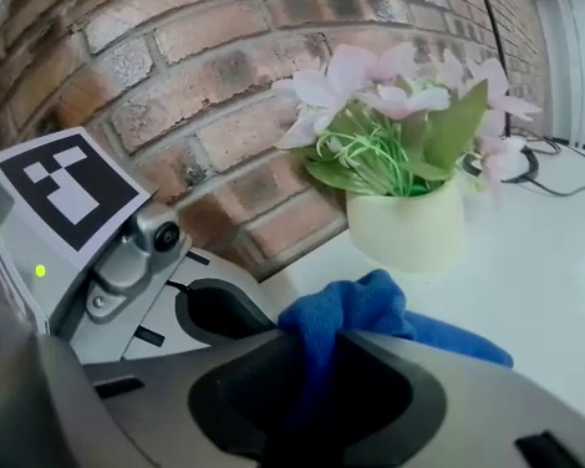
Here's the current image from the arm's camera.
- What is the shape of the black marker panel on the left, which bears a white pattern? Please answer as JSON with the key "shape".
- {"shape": "square"}
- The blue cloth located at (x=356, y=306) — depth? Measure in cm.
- 10.4 cm
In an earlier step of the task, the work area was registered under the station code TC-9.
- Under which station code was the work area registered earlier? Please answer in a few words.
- TC-9.
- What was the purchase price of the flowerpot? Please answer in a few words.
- The photo cannot show that.
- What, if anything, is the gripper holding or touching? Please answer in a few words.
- A blue cloth.
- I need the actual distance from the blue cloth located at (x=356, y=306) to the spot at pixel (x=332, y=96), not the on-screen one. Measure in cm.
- 13.6 cm
